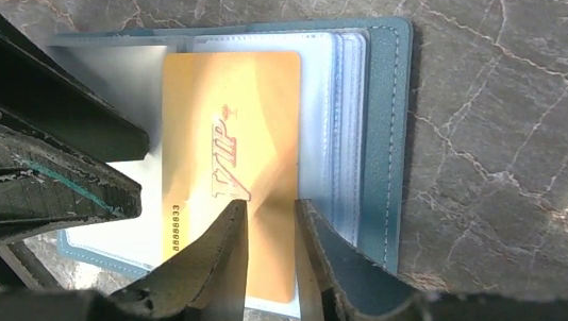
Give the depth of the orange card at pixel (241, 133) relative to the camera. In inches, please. 6.2 in
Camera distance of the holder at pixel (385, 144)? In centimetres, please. 14.1 cm
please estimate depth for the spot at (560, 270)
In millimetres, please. 129 mm
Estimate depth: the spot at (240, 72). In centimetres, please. 15.5 cm
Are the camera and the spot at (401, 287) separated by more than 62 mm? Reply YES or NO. YES
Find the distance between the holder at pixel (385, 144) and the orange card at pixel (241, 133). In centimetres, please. 4.8 cm
